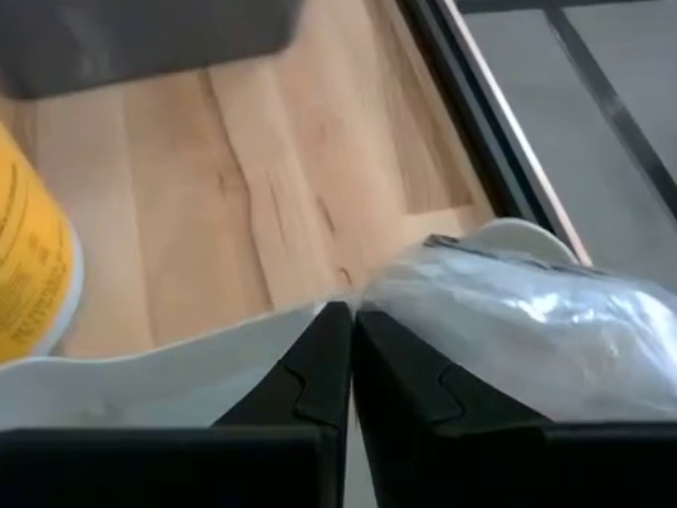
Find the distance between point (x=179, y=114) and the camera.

Roughly 0.27 m.

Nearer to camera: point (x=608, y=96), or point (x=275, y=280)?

The nearer one is point (x=275, y=280).

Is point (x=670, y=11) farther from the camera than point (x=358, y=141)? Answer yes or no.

yes

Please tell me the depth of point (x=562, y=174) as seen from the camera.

1.35 m, roughly.

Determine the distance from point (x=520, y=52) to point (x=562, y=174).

Roughly 0.46 m in a straight line.

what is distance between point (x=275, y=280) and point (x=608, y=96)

1.60 m

